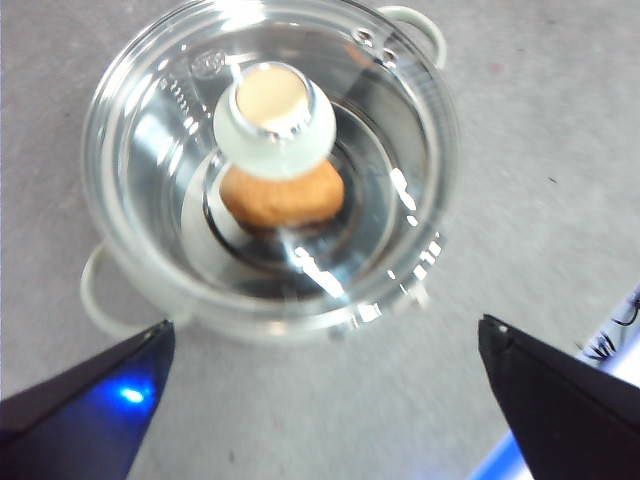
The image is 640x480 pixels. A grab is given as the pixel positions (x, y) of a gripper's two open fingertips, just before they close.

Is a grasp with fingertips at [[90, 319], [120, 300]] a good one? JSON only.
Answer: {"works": true}

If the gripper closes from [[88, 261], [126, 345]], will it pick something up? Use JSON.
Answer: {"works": true}

